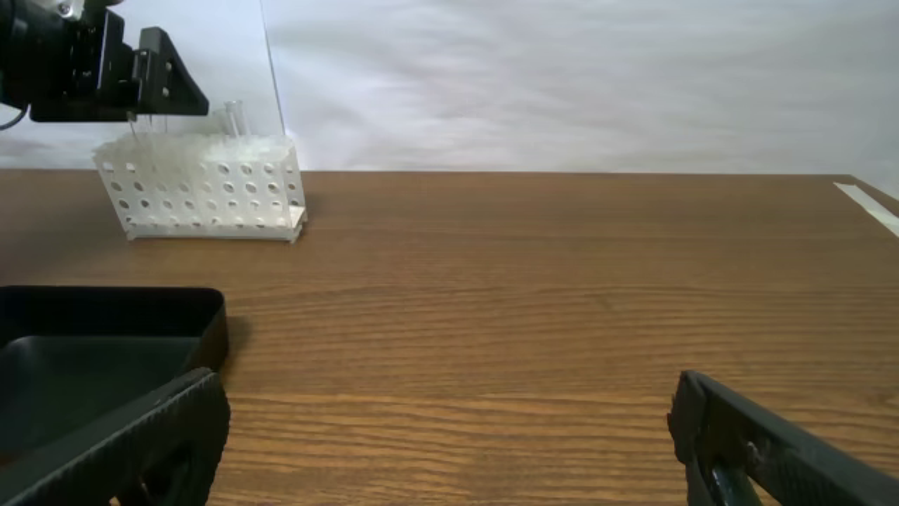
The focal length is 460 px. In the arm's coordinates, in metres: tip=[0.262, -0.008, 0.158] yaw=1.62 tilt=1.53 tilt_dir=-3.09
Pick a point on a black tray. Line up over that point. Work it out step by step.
Black tray: at (99, 343)
Spot straight below the gripper: below the picture
Error right in the picture ≈ -0.266 m
Error up in the picture ≈ 0.186 m
Picture right, in the arm's axes = (cos(yaw), sin(yaw)) = (cos(1.62), sin(1.62)) = (-0.049, 0.999)
Picture up, in the arm's axes = (-sin(yaw), cos(yaw)) = (-0.999, -0.049)
Move = error right × picture right + error up × picture up = -0.266 × (-0.049, 0.999) + 0.186 × (-0.999, -0.049) = (-0.173, -0.275) m
New position = tip + move = (0.262, -0.008) + (-0.173, -0.275) = (0.089, -0.283) m
Distance to move = √((-0.173)² + (-0.275)²) = 0.325 m
Lined up before the move (within 0.02 m)? 0.325 ≥ 0.02, so no
